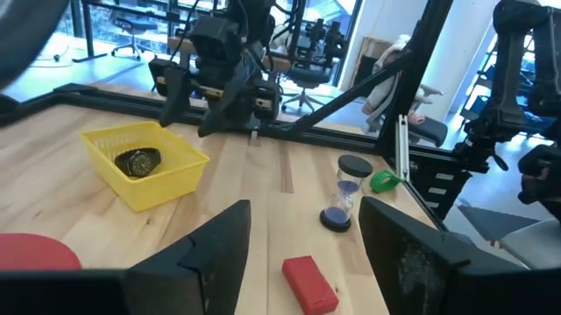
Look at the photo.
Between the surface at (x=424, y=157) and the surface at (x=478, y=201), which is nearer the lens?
The surface at (x=424, y=157)

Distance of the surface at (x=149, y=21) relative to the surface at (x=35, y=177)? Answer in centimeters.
Approx. 436.1 centimetres

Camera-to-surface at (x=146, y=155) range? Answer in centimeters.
Approx. 41.7 centimetres

